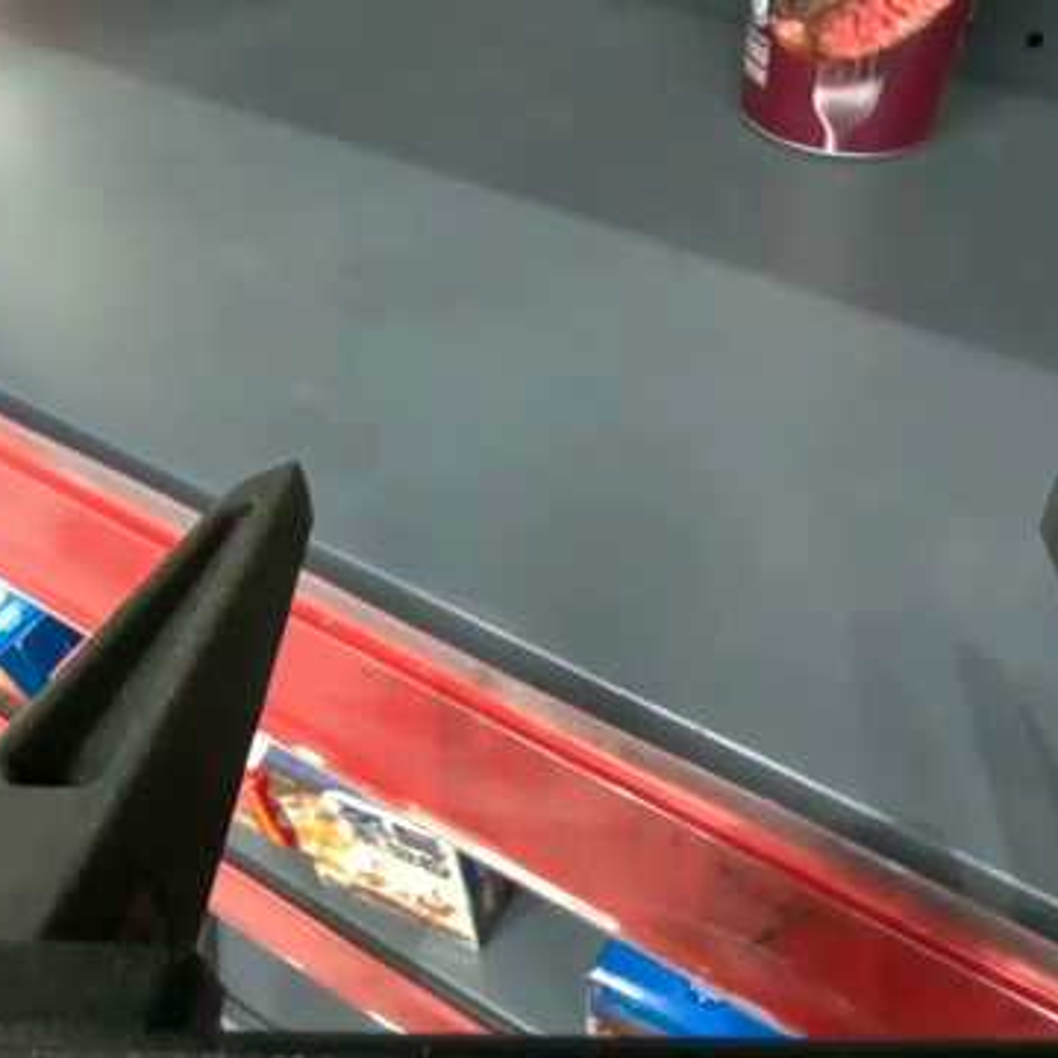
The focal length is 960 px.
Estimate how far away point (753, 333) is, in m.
0.269
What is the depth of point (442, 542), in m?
0.215
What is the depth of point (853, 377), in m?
0.257
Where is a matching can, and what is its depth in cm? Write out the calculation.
Position in the image: (859, 69)
Edges: (745, 79), (947, 79)
Apparent size = 947 - 745 = 202 px
Real size ≈ 7.1 cm
Distance from the camera = focal length × real size / apparent size = 960 × 7.1 / 202 = 33.7 cm
